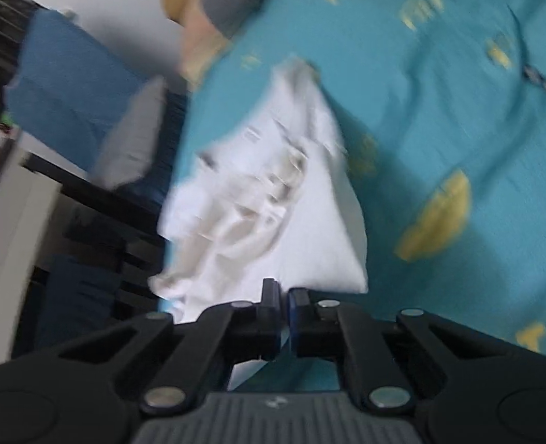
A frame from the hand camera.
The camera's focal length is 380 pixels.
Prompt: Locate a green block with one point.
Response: I'd need a view that shows the green block, and this one doesn't.

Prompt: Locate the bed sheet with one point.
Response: 504,184

